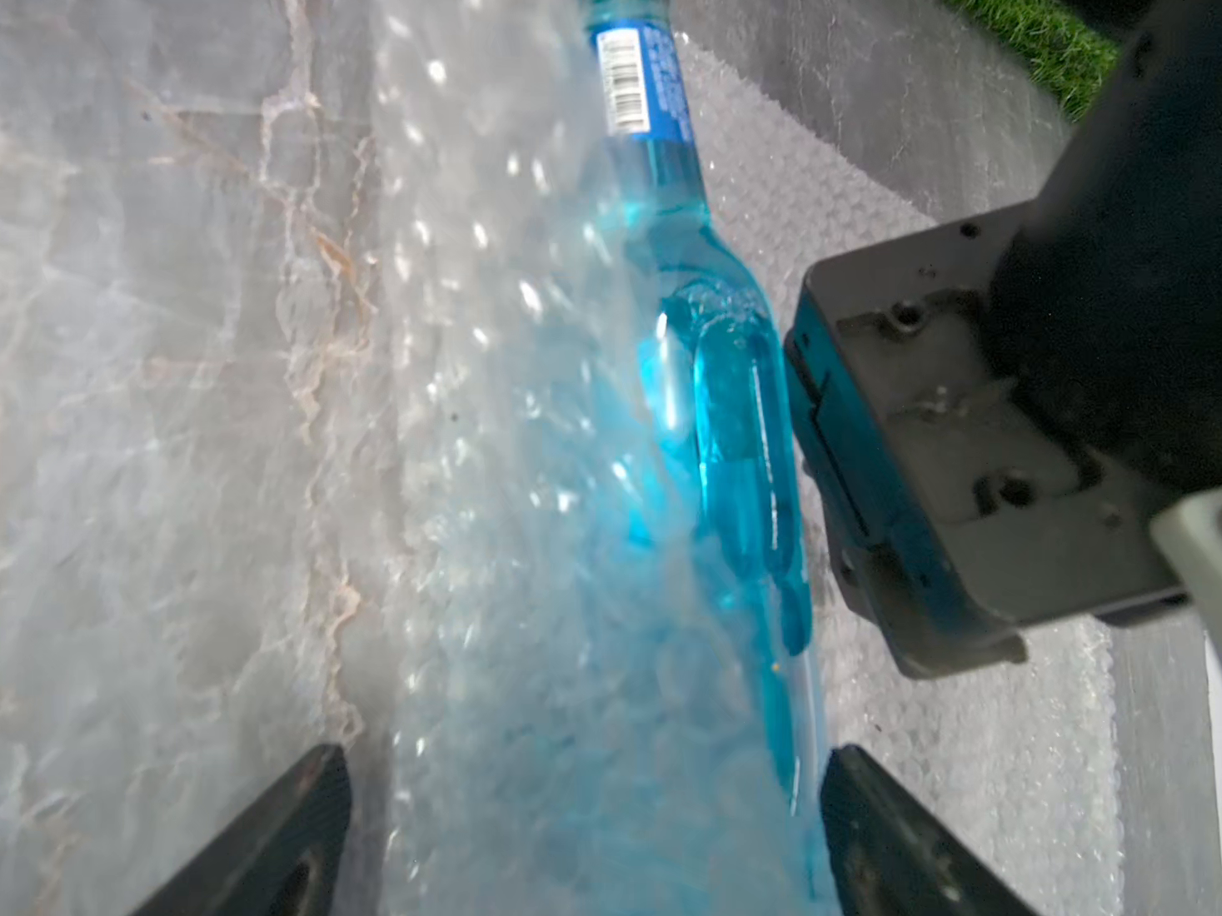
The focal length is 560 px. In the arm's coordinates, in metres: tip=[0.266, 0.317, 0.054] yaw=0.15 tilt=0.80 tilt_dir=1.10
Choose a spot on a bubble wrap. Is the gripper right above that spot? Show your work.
Bubble wrap: pixel (995, 741)
Going straight down, the gripper lands at: (493, 728)
Error right in the picture ≈ 0.219 m
Error up in the picture ≈ -0.032 m
Picture right, in the arm's axes = (cos(yaw), sin(yaw)) = (cos(0.15), sin(0.15)) = (0.989, 0.149)
Picture up, in the arm's axes = (-sin(yaw), cos(yaw)) = (-0.149, 0.989)
Move = error right × picture right + error up × picture up = 0.219 × (0.989, 0.149) + (-0.032) × (-0.149, 0.989) = (0.221, 0.001) m
Goal = tip + move = (0.266, 0.317) + (0.221, 0.001) = (0.487, 0.318) m
Distance to move = √(0.221² + 0.001²) = 0.221 m
Lined up (within 0.02 m)? 0.221 ≥ 0.02, so no
